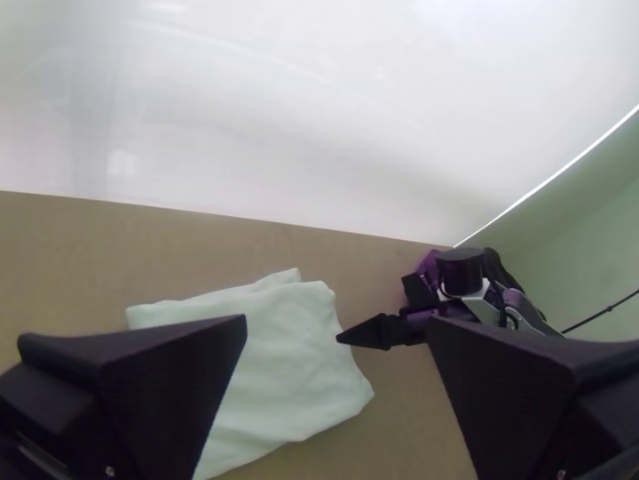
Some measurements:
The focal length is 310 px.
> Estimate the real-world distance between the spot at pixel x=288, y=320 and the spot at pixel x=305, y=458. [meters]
0.204 meters
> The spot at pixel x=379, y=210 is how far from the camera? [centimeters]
82.7 centimeters
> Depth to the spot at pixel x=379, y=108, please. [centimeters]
52.8 centimeters
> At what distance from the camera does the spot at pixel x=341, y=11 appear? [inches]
13.6 inches
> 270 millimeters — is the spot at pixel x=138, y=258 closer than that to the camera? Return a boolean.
False
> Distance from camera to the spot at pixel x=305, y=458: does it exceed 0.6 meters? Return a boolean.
False
